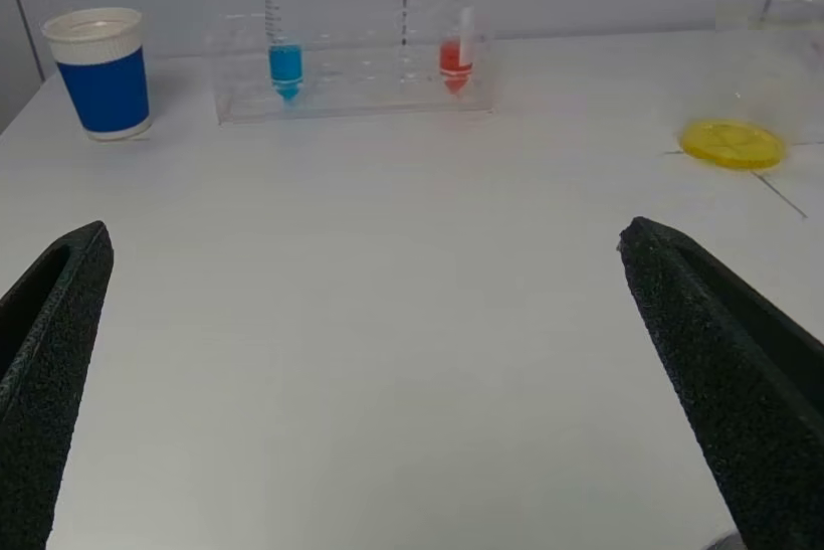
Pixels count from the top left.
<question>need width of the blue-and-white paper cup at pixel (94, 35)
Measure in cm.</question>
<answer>6.4 centimetres.</answer>
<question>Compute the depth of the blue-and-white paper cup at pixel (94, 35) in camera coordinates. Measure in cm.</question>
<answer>49.4 centimetres.</answer>
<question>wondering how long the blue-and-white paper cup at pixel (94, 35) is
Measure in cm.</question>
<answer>11.2 centimetres.</answer>
